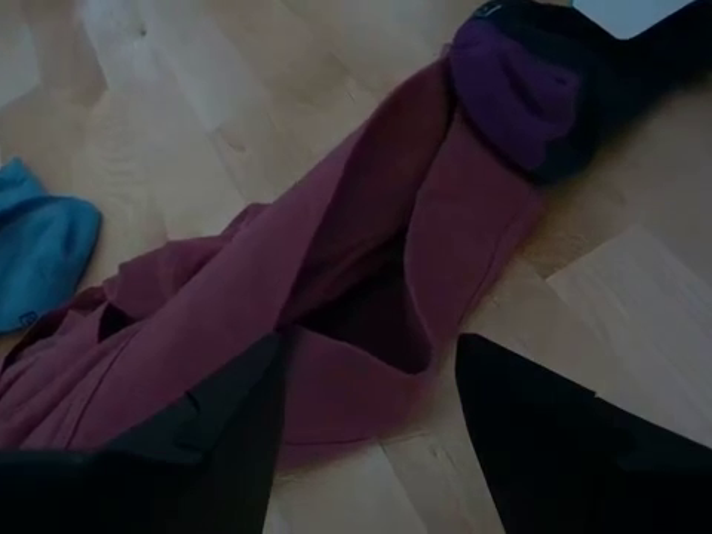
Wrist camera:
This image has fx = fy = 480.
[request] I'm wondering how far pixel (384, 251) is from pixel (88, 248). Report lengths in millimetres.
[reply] 174 millimetres
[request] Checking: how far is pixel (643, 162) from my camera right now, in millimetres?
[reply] 209 millimetres
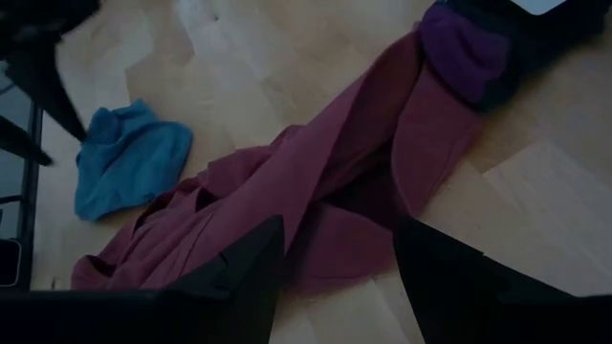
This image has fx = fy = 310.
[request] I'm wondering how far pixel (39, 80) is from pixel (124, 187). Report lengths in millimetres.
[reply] 96 millimetres
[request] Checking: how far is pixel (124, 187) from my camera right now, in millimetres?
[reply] 250 millimetres
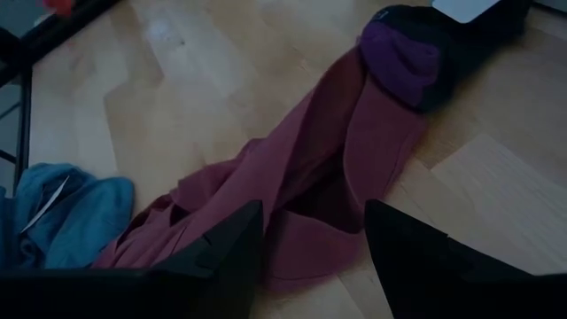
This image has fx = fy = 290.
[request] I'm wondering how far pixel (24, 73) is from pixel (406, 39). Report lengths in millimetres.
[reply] 641 millimetres
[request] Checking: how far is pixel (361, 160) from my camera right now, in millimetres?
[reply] 169 millimetres
